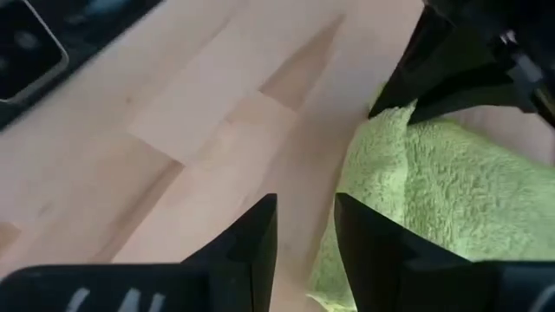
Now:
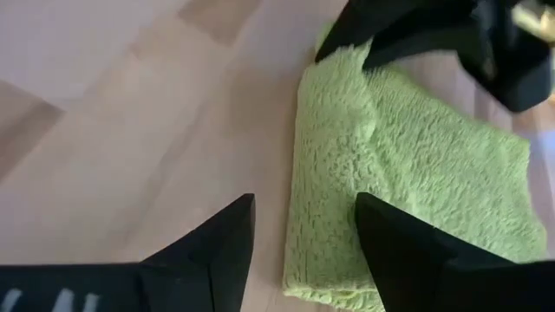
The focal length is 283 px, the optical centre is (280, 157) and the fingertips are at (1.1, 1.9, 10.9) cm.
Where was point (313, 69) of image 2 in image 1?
[364, 125]
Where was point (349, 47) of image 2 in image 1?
[393, 108]
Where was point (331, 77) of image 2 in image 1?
[371, 132]
